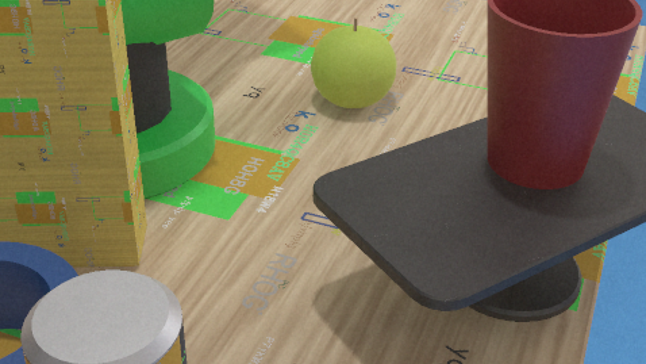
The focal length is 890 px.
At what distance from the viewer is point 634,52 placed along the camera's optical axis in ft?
2.507

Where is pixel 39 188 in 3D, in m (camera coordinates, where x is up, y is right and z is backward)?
(-0.004, -0.155, -0.488)

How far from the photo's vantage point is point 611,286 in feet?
5.343

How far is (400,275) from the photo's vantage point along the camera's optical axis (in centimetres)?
41.1

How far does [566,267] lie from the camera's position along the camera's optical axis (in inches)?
20.33

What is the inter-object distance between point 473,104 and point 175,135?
0.241m

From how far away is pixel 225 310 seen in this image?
494 millimetres

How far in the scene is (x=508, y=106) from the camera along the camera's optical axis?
446 millimetres

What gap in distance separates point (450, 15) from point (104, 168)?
438mm

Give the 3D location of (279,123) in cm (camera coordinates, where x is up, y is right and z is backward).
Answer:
(4.3, -3.2, -65.7)

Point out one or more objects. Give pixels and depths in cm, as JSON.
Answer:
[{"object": "cup", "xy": [552, 73], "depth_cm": 42.0}, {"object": "box", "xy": [42, 108], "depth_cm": 45.9}]

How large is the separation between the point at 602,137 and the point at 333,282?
0.176 metres

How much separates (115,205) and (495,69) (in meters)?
0.220

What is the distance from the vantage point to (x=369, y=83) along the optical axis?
25.32 inches

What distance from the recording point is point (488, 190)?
46.7cm
